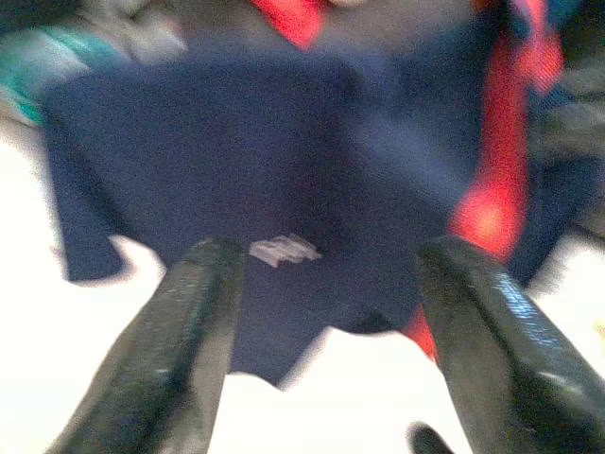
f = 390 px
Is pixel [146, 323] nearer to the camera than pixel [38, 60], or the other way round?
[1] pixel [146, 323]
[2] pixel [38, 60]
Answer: 1
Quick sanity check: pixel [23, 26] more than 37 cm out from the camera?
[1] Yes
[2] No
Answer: 1
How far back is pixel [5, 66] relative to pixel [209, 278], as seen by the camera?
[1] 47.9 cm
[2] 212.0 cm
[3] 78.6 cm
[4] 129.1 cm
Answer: 3
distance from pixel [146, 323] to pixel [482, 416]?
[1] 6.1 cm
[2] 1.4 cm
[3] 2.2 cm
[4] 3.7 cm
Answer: 1
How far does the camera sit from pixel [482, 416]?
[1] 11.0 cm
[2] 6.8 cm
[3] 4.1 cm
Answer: 2
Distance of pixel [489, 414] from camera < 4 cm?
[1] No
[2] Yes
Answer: 1
